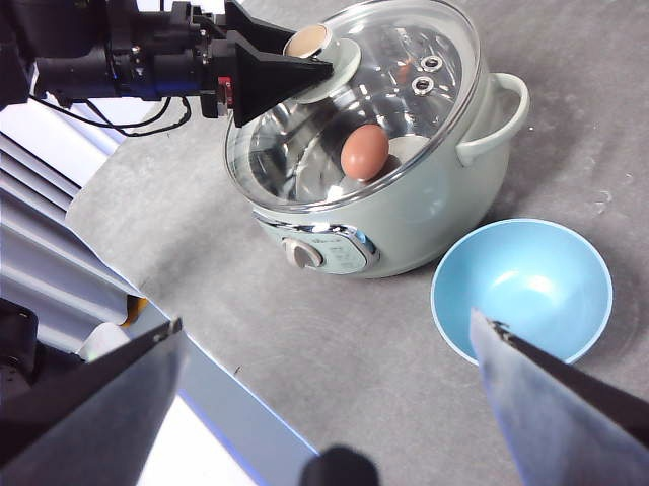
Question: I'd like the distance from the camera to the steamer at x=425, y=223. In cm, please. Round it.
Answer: 36 cm.

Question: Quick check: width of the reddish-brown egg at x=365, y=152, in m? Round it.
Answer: 0.04 m.

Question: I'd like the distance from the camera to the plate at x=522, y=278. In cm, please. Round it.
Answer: 37 cm.

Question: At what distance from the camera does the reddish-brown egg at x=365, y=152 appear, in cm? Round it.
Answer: 42 cm.

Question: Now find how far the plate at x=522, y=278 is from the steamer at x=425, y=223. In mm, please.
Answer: 91 mm.

